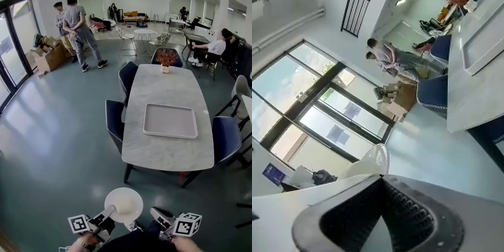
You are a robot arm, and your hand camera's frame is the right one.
Input: Depth comparison between the point at column 471, row 62 and the point at column 256, row 50: which is farther?
Output: point at column 256, row 50
Input: Tell me the distance from the viewpoint to the point at column 493, row 29. [m]
Output: 0.36
Input: How far away from the viewer does the point at column 330, row 70 sit? [m]
Output: 4.06
Input: Depth reading at the point at column 323, row 77? [m]
Output: 3.90
